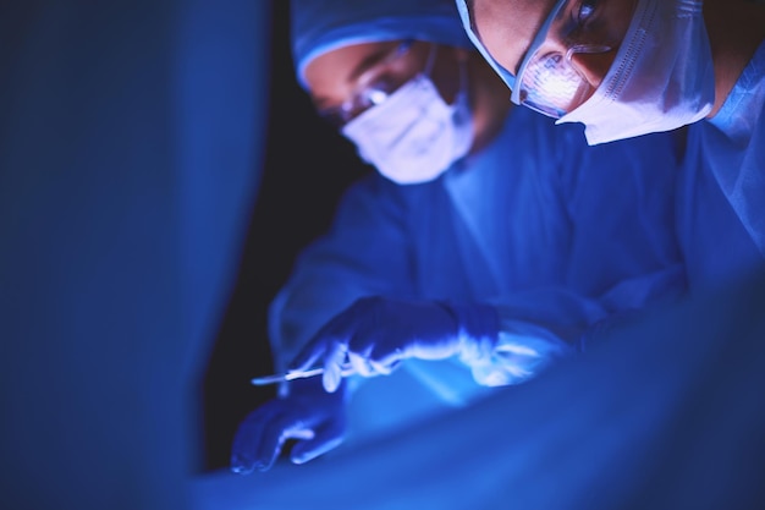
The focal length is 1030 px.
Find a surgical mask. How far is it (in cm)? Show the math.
Location: (414, 130)
Endpoints: (361, 157), (468, 103)
Span in pixels = √((468 - 361)² + (157 - 103)²) = 120 px
Actual span ≈ 13.1 cm
Depth = focal length · actual span / span in pixels = 1030 · 13.1 / 120 = 112.4 cm
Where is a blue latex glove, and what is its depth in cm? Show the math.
Location: (398, 336)
Endpoints: (293, 361), (496, 322)
Span in pixels = √((496 - 293)² + (361 - 322)²) = 207 px
Actual span ≈ 19.9 cm
Depth = focal length · actual span / span in pixels = 1030 · 19.9 / 207 = 99.0 cm
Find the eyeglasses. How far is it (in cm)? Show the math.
Location: (369, 88)
Endpoints: (331, 124), (413, 43)
Span in pixels = √((413 - 331)² + (124 - 43)²) = 115 px
Actual span ≈ 12.4 cm
Depth = focal length · actual span / span in pixels = 1030 · 12.4 / 115 = 111.1 cm
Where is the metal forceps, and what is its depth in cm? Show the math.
Location: (296, 376)
Endpoints: (249, 382), (352, 368)
Span in pixels = √((352 - 249)² + (382 - 368)²) = 104 px
Actual span ≈ 10.0 cm
Depth = focal length · actual span / span in pixels = 1030 · 10.0 / 104 = 99.0 cm
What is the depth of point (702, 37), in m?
0.816
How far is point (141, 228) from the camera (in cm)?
85.2
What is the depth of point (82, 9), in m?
0.886
